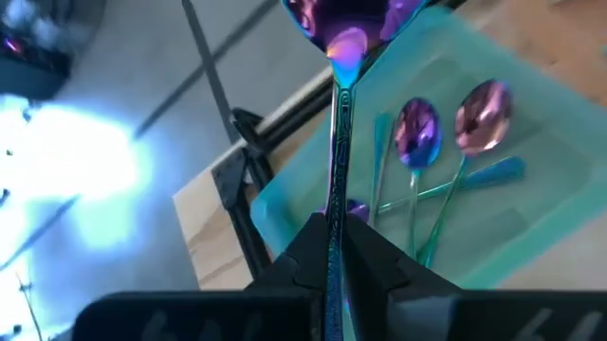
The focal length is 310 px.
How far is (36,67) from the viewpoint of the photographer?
8.272 feet

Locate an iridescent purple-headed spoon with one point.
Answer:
(345, 38)

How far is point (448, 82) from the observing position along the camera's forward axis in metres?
0.297

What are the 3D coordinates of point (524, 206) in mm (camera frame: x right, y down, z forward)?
(186, 27, 258)

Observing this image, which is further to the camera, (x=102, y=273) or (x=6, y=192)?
(x=6, y=192)

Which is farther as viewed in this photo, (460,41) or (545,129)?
(460,41)

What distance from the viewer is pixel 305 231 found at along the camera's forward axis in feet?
0.293

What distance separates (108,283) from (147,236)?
565 mm

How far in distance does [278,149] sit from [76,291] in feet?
9.062

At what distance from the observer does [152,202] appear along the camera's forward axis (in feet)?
6.263

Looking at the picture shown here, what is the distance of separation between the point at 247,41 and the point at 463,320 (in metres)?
1.733

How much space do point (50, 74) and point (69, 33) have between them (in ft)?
1.415

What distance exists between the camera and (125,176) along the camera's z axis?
6.865 ft

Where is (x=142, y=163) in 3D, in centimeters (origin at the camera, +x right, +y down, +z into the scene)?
(-106.6, -6.7, 199.6)

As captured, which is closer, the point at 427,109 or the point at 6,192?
the point at 427,109

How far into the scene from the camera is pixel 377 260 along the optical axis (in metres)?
0.070

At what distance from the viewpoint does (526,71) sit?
26.5cm

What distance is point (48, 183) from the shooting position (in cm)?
272.3
